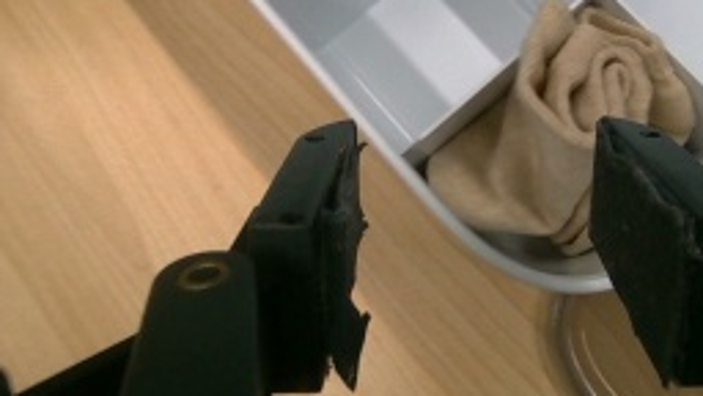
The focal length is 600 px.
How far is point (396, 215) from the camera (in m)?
0.218
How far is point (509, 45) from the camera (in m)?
0.226
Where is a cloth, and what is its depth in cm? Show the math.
Pixel: (512, 171)
Endpoints: (498, 232), (642, 31)
Span in pixels = √((642 - 498)² + (232 - 31)²) = 247 px
Real span ≈ 6.9 cm
Depth = focal length × real span / span in pixels = 600 × 6.9 / 247 = 16.8 cm
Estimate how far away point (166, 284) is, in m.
0.064
